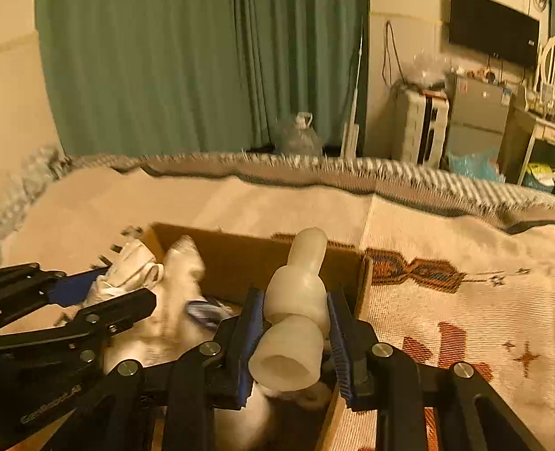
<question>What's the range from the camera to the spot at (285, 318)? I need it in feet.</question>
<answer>0.3 feet</answer>
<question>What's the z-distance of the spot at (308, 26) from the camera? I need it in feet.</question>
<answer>5.2 feet</answer>
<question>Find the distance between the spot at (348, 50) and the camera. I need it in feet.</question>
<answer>5.3 feet</answer>
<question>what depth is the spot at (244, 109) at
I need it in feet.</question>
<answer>6.5 feet</answer>
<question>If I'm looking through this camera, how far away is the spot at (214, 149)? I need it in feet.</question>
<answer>5.6 feet</answer>
